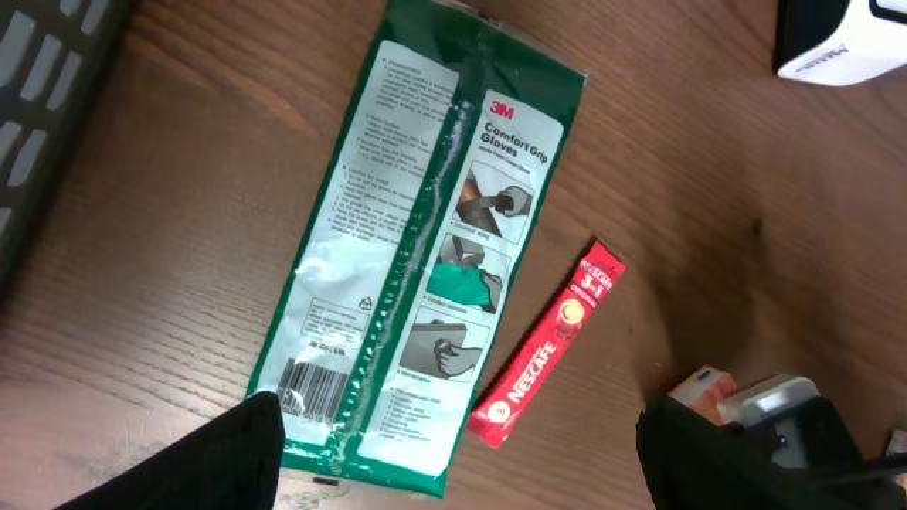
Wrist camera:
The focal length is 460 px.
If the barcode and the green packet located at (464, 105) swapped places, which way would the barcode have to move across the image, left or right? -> Right.
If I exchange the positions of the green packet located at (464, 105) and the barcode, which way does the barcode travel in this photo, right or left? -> Right.
